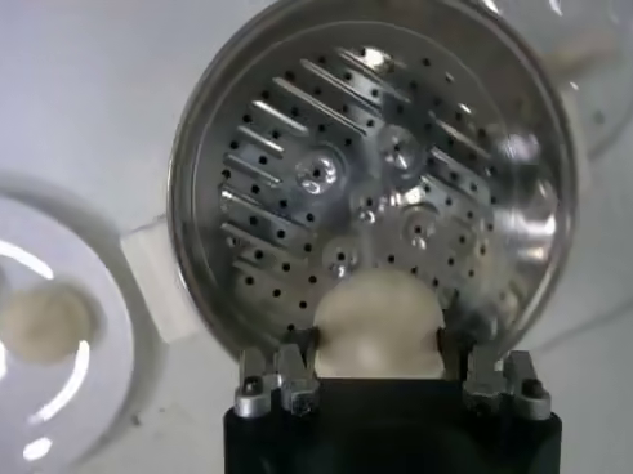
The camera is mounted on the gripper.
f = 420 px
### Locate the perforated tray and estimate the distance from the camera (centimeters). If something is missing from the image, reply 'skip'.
x=366, y=193, 35.2 centimeters

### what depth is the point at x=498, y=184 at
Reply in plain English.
About 36.4 centimeters.

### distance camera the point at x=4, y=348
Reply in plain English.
I'd say 46.5 centimeters.

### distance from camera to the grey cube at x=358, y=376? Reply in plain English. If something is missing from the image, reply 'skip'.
skip

